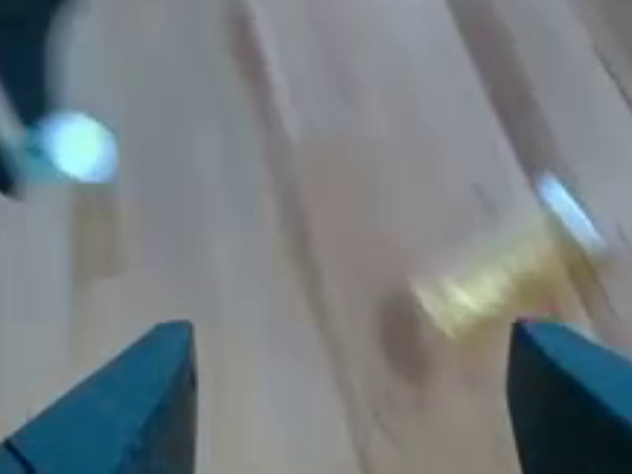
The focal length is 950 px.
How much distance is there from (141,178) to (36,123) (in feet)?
0.308

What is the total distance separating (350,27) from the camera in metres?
0.423

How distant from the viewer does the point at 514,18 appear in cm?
38.2

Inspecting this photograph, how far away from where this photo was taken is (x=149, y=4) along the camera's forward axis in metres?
0.498

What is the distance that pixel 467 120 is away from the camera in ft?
1.230

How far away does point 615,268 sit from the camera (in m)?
0.325

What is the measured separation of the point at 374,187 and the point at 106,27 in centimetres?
20.9

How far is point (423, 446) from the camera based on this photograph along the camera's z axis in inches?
13.11

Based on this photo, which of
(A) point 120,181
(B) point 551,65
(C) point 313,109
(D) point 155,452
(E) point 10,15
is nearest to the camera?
(D) point 155,452

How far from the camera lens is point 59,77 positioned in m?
0.512

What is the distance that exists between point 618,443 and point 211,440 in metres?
0.307

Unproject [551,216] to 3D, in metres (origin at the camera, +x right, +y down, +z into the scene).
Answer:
(0.084, -0.008, 0.342)

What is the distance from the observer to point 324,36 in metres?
0.429

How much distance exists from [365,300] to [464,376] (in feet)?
0.166

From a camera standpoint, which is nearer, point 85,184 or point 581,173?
point 581,173

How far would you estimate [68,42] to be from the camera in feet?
1.702

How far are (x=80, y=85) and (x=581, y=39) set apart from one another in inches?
10.44

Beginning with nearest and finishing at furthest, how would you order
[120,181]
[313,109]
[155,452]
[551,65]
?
[155,452], [551,65], [313,109], [120,181]

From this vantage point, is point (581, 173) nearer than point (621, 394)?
No

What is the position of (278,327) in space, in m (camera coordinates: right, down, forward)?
(-0.016, 0.036, 0.379)

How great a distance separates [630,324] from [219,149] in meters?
0.201

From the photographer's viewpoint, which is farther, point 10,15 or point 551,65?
point 551,65

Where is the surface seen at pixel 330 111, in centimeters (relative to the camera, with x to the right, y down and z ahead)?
(0.6, -5.5, 41.0)
